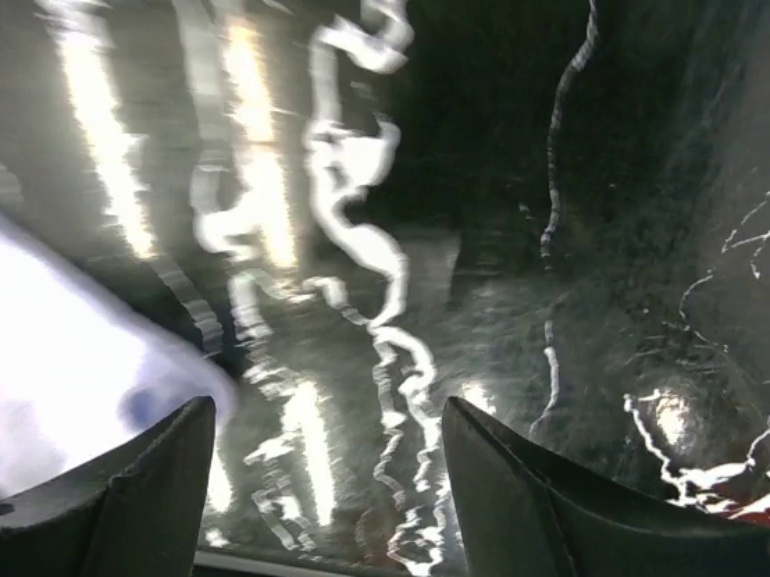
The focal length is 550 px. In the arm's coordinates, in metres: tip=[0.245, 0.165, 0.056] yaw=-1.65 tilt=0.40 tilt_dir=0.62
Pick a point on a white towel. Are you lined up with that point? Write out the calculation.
White towel: pixel (20, 371)
Where the gripper would land: (361, 328)
Offset right in the image: about -0.153 m
Offset up in the image: about -0.043 m
Image right, in the arm's axes = (cos(yaw), sin(yaw)) = (cos(-1.65), sin(-1.65)) = (-0.079, -0.997)
Image up, in the arm's axes = (-sin(yaw), cos(yaw)) = (0.997, -0.079)
Move = offset right * image right + offset up * image up = -0.153 * (-0.079, -0.997) + (-0.043) * (0.997, -0.079) = (-0.031, 0.156) m
Target = tip + move = (0.245, 0.165) + (-0.031, 0.156) = (0.214, 0.321) m
Length of the move = sqrt((-0.031)^2 + 0.156^2) = 0.159 m
Lined up (within 0.02 m)? 0.159 >= 0.02, so no
